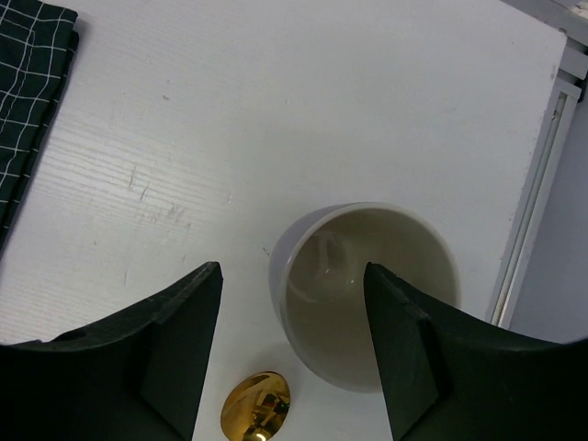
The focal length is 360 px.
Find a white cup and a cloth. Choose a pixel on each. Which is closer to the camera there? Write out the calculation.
White cup: pixel (322, 254), depth ≈ 25.3 cm
Cloth: pixel (38, 36), depth ≈ 21.7 cm
Comparison: 21.7 < 25.3
Closer to the camera: cloth
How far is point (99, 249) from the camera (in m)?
0.227
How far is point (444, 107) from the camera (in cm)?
27.4
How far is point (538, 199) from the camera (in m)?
0.298
